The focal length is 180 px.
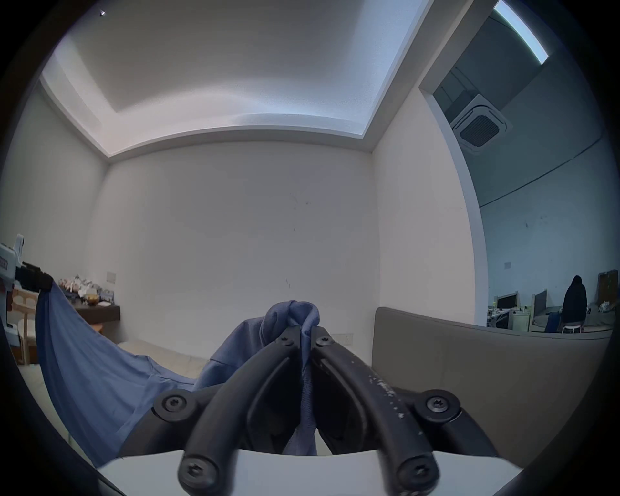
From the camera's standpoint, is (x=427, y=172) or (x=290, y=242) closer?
(x=427, y=172)

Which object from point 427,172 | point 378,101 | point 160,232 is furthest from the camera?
point 160,232

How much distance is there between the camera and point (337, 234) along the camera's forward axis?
4.448 ft

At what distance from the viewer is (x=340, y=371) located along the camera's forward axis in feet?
0.21

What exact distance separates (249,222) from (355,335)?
1137 mm

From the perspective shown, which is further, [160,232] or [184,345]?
[160,232]

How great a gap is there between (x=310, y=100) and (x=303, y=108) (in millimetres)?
114

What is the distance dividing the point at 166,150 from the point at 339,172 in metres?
1.78

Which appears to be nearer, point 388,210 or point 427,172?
point 427,172

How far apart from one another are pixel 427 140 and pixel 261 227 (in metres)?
1.23

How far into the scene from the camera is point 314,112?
146.1 cm

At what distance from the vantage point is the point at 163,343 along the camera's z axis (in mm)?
1043

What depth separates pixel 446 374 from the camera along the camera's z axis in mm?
468

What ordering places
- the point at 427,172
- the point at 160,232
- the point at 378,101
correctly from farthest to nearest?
the point at 160,232 → the point at 378,101 → the point at 427,172

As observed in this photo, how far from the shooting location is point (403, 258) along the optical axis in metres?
1.04

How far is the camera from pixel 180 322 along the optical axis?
1.10m

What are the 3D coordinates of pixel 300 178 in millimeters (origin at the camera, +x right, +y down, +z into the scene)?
(-78, -569, 1412)

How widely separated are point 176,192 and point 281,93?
1.34 m

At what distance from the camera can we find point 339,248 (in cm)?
133.8

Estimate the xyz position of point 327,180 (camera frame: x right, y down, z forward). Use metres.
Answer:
(0.140, -0.555, 1.433)

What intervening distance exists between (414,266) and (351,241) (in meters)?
0.53

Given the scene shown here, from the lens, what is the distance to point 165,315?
1093 mm

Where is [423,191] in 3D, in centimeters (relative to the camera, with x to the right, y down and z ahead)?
(62.4, -31.0, 85.4)
